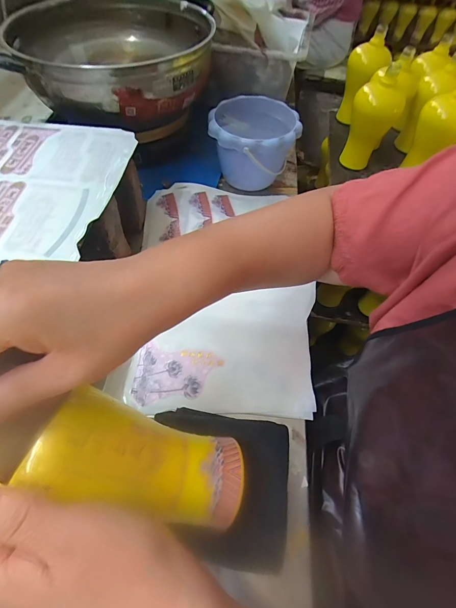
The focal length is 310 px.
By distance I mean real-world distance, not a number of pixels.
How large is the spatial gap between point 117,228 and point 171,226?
0.12 meters

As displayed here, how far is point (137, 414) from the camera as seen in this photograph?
0.25 metres

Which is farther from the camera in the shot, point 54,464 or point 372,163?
point 372,163

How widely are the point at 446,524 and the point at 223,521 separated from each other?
0.14 meters

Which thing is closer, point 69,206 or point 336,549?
point 336,549

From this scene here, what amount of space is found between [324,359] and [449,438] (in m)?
0.88

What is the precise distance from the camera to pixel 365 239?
26.1 centimetres

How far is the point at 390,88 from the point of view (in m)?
0.66

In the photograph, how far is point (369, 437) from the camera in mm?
253

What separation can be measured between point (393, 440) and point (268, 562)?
0.16 m

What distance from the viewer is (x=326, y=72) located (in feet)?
6.95

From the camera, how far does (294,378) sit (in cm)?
39.8

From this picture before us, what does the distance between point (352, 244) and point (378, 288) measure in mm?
59

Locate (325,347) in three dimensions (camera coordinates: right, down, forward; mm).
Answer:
(323, 144, 1028)

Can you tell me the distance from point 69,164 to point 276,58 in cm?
50.2

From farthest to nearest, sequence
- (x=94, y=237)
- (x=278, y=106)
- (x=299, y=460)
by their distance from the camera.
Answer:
(x=278, y=106), (x=94, y=237), (x=299, y=460)

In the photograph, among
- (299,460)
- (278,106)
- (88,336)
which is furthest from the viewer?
(278,106)

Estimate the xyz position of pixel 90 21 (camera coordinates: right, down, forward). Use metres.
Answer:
(-0.290, -0.597, 0.657)

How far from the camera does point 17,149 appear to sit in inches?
16.69

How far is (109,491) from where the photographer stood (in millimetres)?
196

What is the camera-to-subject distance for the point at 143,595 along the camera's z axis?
6.24 inches

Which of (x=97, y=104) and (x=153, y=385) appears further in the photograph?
(x=97, y=104)

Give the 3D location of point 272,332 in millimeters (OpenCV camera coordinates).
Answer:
(61, 40, 428)
